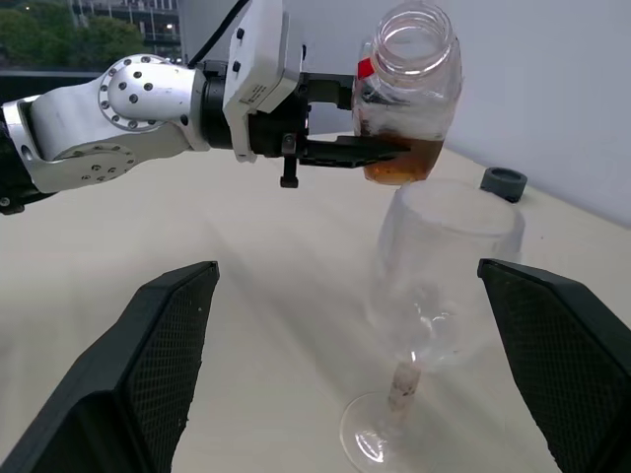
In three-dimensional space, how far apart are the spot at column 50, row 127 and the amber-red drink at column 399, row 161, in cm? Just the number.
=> 23.9
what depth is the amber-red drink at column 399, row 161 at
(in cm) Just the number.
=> 28.4
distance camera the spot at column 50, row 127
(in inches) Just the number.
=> 10.1
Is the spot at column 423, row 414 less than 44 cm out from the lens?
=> Yes
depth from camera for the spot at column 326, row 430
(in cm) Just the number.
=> 27.0
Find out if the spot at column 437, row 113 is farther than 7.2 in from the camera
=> Yes
